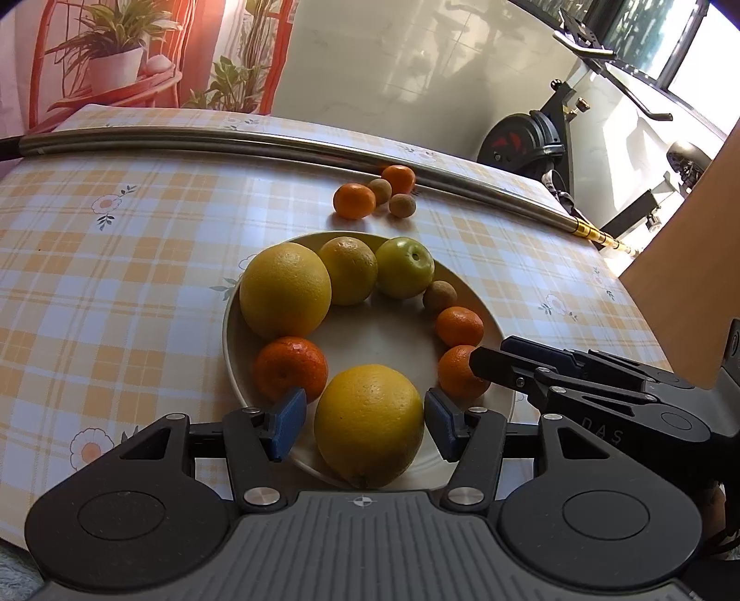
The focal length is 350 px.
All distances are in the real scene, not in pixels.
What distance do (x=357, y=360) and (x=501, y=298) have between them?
0.180 m

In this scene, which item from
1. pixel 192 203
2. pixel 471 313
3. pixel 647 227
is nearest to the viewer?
pixel 471 313

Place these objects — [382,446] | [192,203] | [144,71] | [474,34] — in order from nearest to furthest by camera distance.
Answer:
[382,446] → [192,203] → [144,71] → [474,34]

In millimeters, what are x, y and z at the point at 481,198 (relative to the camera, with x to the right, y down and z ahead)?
(161, -156, 434)

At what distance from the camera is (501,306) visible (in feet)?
1.041

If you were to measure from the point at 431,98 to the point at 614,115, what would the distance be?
32.04 inches

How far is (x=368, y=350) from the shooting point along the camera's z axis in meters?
0.232

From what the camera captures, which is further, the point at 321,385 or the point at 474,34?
the point at 474,34

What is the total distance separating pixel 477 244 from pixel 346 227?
0.155 metres

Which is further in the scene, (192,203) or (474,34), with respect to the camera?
(474,34)

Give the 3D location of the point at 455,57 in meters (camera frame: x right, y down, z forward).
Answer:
(0.396, -1.091, 1.142)

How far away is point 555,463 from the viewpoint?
0.214ft

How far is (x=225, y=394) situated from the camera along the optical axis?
0.611 feet

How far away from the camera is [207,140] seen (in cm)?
32.1

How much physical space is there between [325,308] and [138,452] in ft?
0.460

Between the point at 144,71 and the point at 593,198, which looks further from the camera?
the point at 593,198

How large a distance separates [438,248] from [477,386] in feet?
0.572

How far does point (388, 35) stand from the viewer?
3.433 ft

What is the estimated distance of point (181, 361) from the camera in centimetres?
18.8

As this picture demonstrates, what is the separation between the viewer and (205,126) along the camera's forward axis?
37.8 cm

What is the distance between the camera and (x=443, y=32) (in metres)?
1.045

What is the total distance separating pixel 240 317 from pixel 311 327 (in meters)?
0.043

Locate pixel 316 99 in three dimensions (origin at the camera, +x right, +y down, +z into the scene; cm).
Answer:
(-19.2, -88.4, 122.7)
